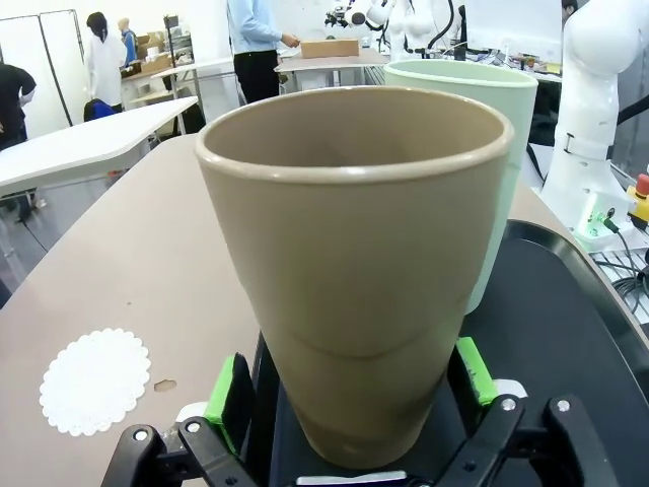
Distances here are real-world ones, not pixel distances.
The direct distance between point (84, 92) and point (175, 471) works out to 5.778 m.
The camera is separated from point (411, 231) by 0.066 m.
The scene depth at point (33, 150) is 1.001 m.
Point (414, 43) appears at a camera distance of 1.732 m.
Seen from the camera, point (175, 471) lies at a depth of 0.084 m.
The vector from point (16, 328) to point (184, 50) has a length of 4.235 m.
The distance separating point (414, 43) and point (411, 231) is roughly 2.047 m.
